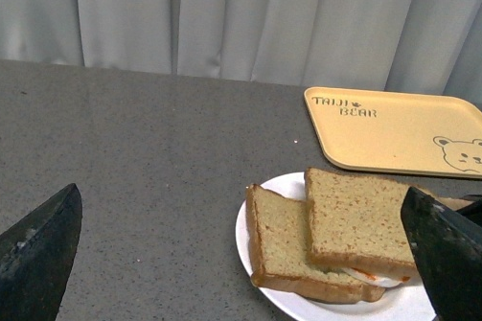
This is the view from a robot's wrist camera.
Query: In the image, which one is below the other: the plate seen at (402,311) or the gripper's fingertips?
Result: In the image, the plate seen at (402,311) is below the gripper's fingertips.
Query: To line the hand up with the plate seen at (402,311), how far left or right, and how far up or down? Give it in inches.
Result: Move 6.5 in right and 9.5 in down to align with the plate seen at (402,311).
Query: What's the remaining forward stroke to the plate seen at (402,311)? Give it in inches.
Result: Around 5.1 in to go.
